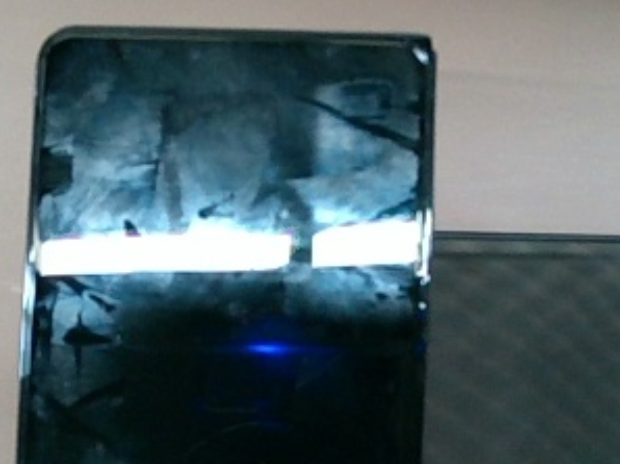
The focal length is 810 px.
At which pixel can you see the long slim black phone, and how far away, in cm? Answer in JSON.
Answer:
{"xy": [225, 383], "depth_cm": 13.7}

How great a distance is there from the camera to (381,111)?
0.14 metres

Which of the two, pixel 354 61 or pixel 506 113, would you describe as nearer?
pixel 354 61

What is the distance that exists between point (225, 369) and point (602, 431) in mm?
400

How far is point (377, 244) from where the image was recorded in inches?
5.51

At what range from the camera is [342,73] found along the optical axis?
0.14m

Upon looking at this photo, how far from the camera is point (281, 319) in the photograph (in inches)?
5.45

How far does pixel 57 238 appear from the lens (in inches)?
5.44

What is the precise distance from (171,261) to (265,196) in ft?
0.07

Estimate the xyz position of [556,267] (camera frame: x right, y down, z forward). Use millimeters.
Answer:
(143, 21, 472)

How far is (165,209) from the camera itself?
139 mm

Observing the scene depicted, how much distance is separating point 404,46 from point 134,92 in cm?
4.8

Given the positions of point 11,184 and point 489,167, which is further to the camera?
point 489,167

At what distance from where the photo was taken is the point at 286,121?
14.1cm

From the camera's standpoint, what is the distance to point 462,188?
1.502ft

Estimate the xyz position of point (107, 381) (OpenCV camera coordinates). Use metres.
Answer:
(-0.035, 0.026, 0.137)
